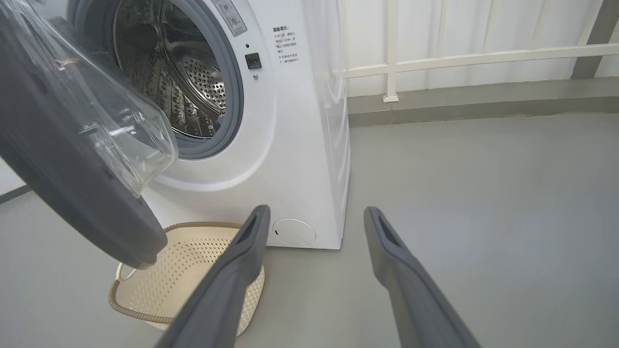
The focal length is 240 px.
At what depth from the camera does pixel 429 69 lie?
1.01 meters

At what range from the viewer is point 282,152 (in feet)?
1.38

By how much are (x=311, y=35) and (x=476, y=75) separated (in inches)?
40.38

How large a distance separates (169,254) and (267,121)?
1.379 ft

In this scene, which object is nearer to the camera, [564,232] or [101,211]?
[101,211]

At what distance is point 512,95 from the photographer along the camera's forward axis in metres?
0.94

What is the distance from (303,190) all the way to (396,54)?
0.79 m

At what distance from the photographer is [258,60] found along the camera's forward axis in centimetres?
35.1

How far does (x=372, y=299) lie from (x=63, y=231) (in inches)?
44.01

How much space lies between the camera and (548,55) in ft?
2.90

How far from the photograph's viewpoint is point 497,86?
3.348 ft

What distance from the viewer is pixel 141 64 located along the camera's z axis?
22.57 inches

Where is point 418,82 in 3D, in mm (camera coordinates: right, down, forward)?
(487, -406, 1056)

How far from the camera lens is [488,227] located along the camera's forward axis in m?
0.56

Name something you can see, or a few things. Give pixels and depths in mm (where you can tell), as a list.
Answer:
- machine (299,120): 378 mm
- basket (193,252): 596 mm
- door (73,194)
- white railing (435,58): 948 mm

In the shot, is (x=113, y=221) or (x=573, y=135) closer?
(x=113, y=221)

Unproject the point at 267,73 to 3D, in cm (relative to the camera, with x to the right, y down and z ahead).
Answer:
(-6.5, -15.2, 36.1)

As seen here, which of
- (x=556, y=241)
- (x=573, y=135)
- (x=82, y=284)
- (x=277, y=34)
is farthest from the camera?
(x=573, y=135)
